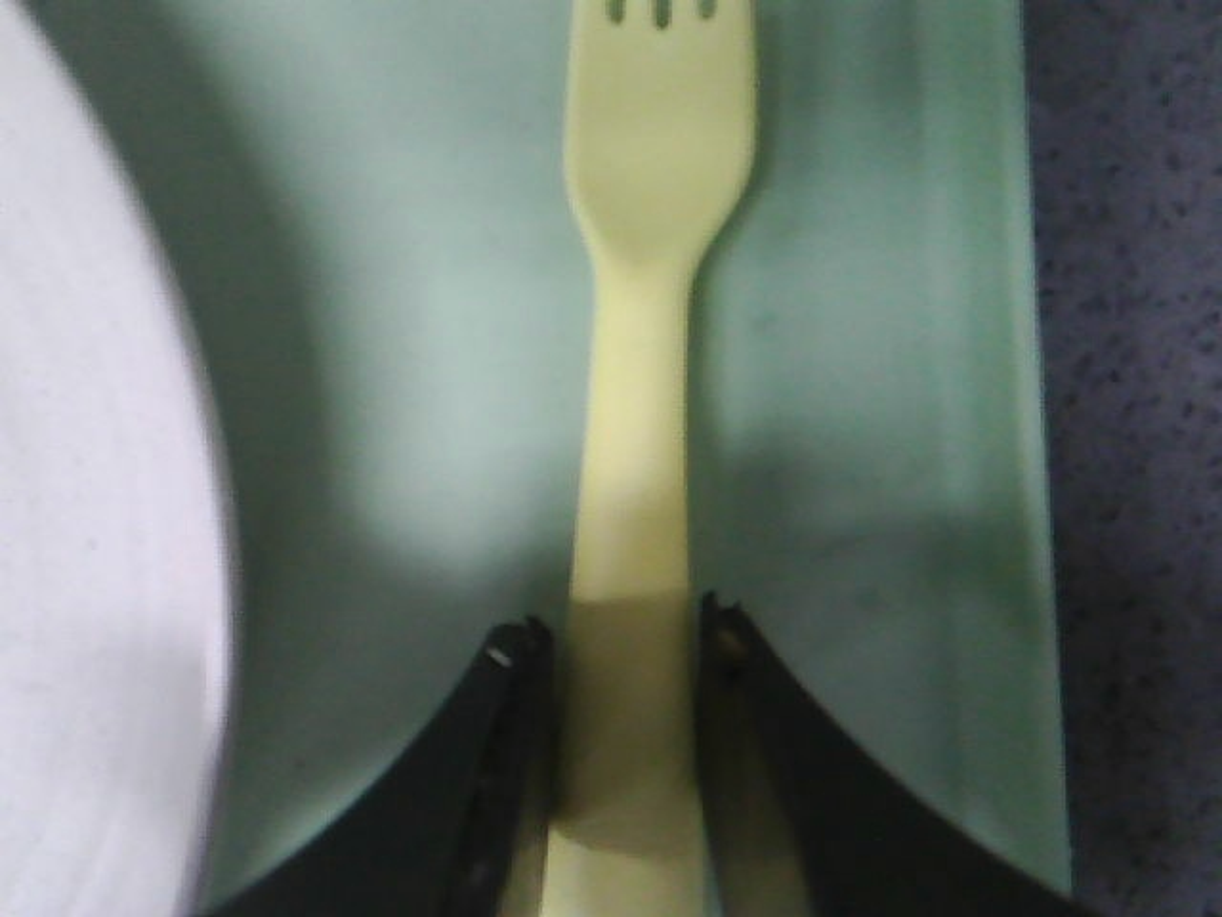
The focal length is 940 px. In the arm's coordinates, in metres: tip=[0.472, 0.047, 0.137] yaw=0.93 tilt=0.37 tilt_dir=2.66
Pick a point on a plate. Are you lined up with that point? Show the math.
Plate: pixel (111, 497)
Where the gripper would land: (628, 694)
Offset right in the image: about -0.068 m
Offset up in the image: about 0.026 m
Image right, in the arm's axes = (cos(yaw), sin(yaw)) = (cos(0.93), sin(0.93)) = (0.598, 0.802)
Image up, in the arm's axes = (-sin(yaw), cos(yaw)) = (-0.802, 0.598)
Move = offset right * image right + offset up * image up = -0.068 * (0.598, 0.802) + 0.026 * (-0.802, 0.598) = (-0.062, -0.039) m
Goal = tip + move = (0.472, 0.047) + (-0.062, -0.039) = (0.410, 0.008) m
Length of the move = sqrt((-0.062)^2 + (-0.039)^2) = 0.073 m
Lined up (within 0.02 m)? 0.073 >= 0.02, so no
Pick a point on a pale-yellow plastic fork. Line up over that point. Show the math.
Pale-yellow plastic fork: pixel (659, 134)
Where the gripper would land: (628, 694)
Offset right in the image: about 0.005 m
Offset up in the image: about 0.071 m
Image right, in the arm's axes = (cos(yaw), sin(yaw)) = (cos(0.93), sin(0.93)) = (0.598, 0.802)
Image up, in the arm's axes = (-sin(yaw), cos(yaw)) = (-0.802, 0.598)
Move = offset right * image right + offset up * image up = 0.005 * (0.598, 0.802) + 0.071 * (-0.802, 0.598) = (-0.054, 0.046) m
Goal = tip + move = (0.472, 0.047) + (-0.054, 0.046) = (0.418, 0.093) m
Length of the move = sqrt((-0.054)^2 + 0.046^2) = 0.071 m
Already lined up (within 0.02 m)? 0.071 >= 0.02, so no
